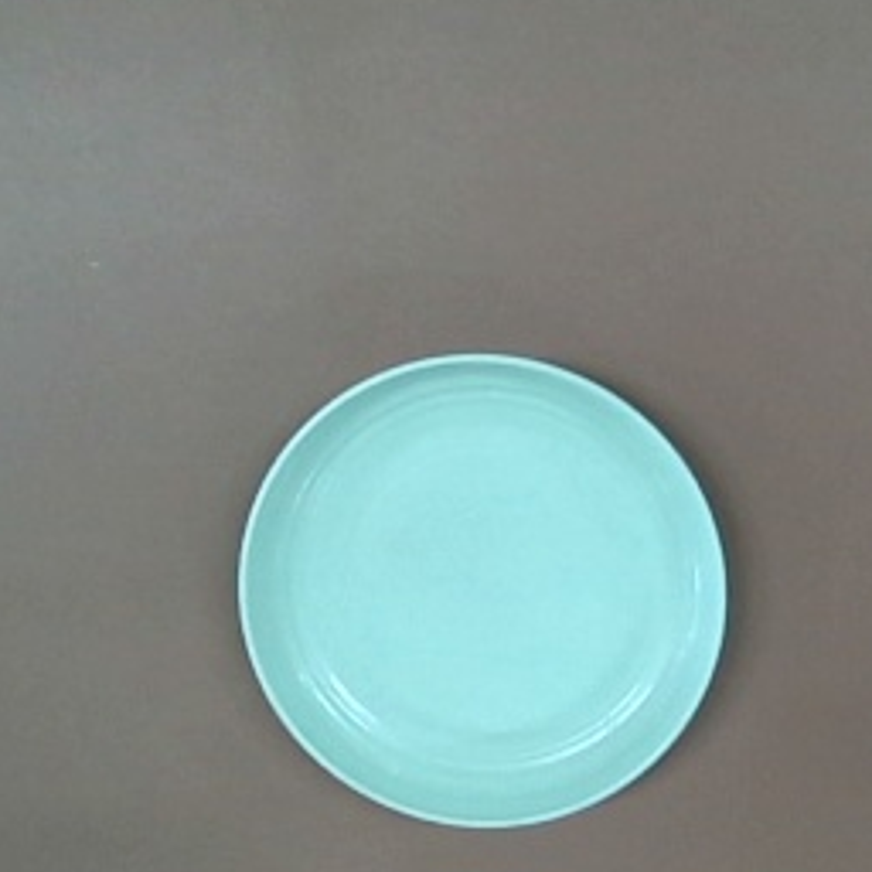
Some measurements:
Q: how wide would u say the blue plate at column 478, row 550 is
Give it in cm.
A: 19.8
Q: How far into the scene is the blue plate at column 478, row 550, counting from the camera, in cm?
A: 55.5
